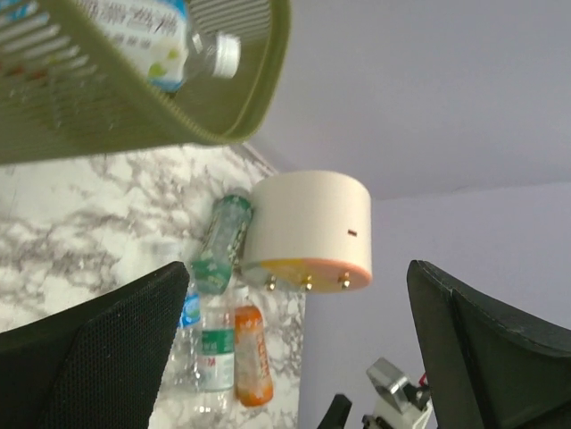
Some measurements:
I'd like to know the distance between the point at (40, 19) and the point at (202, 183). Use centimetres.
It comes to 51.7 cm.

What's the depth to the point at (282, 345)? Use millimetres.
Roughly 899 mm.

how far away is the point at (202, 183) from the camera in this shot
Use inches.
27.5 in, roughly.

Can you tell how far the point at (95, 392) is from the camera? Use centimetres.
It's 8.9 cm away.

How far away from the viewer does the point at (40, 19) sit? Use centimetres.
I'd say 18.5 cm.

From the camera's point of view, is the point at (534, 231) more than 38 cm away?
Yes

